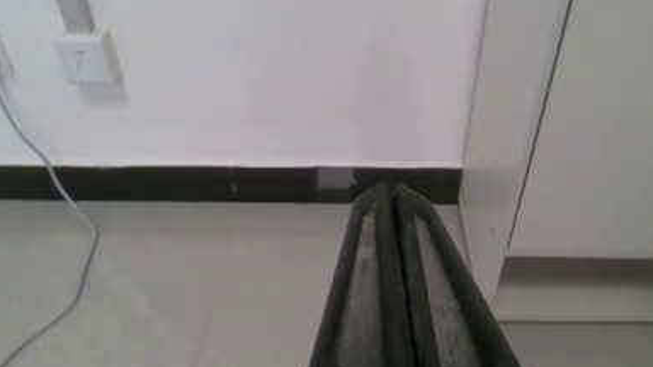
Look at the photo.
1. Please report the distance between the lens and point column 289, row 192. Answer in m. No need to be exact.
~0.85 m.
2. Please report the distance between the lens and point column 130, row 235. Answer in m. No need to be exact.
~0.81 m.
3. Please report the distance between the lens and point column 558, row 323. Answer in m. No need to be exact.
~0.68 m.
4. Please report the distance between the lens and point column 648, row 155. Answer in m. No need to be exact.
~0.52 m.
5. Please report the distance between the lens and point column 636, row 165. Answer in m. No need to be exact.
~0.52 m.
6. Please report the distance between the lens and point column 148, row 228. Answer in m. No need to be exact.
~0.83 m.
